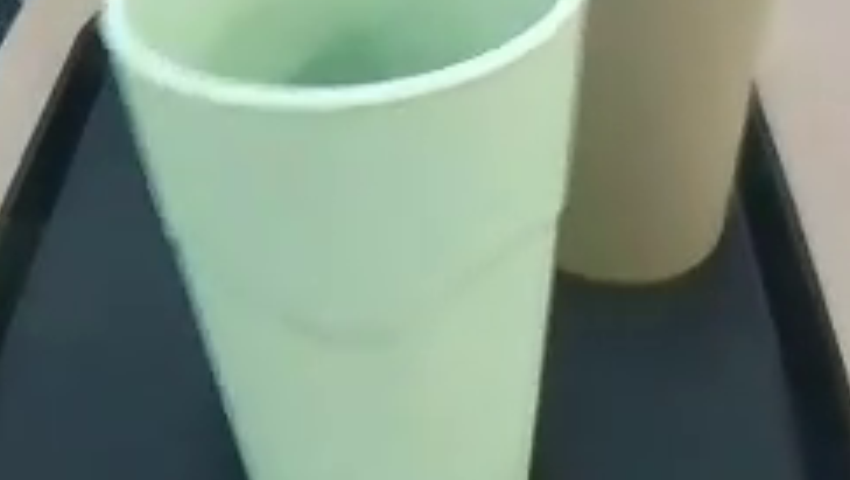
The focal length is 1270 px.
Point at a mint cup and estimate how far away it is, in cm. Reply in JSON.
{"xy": [344, 50], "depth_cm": 27.8}
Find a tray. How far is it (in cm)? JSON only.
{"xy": [701, 429], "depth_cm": 33.6}
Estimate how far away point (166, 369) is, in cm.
37.4
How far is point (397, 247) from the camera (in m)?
0.215
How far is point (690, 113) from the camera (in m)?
0.343
